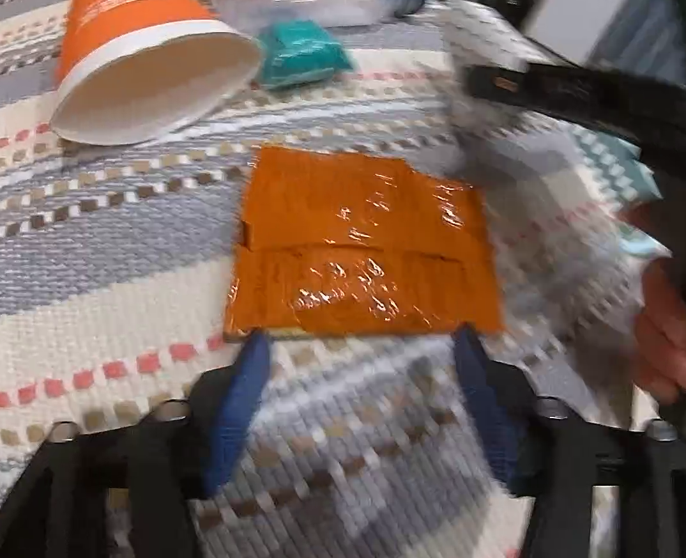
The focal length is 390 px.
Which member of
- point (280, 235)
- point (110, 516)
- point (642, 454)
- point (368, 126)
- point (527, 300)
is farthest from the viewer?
point (368, 126)

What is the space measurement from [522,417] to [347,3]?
0.819 feet

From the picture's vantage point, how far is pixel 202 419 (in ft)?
0.257

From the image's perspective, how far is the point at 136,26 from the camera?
11.6cm

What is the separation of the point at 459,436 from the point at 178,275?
0.119 m

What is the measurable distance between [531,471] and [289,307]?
0.305 feet

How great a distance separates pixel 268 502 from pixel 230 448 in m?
0.044

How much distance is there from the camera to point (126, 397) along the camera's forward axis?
0.367ft

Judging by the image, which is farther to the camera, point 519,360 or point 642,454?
point 519,360

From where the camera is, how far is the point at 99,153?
0.478 ft

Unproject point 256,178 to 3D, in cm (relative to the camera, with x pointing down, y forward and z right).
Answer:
(-4.0, 15.3, -3.5)

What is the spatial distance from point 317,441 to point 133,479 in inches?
2.93

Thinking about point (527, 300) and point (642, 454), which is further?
point (527, 300)

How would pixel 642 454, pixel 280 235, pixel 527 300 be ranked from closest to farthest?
1. pixel 642 454
2. pixel 280 235
3. pixel 527 300

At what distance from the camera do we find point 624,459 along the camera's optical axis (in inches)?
2.48

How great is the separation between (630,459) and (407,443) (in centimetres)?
8.0

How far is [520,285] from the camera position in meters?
0.174

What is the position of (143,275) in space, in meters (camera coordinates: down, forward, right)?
(0.000, 0.131, -0.073)

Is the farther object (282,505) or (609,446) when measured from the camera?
(282,505)

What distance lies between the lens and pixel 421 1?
0.801 feet

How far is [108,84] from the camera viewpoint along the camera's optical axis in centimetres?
12.4

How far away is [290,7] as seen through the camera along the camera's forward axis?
0.620 ft

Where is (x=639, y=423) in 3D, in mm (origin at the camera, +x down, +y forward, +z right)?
(83, 156, 156)
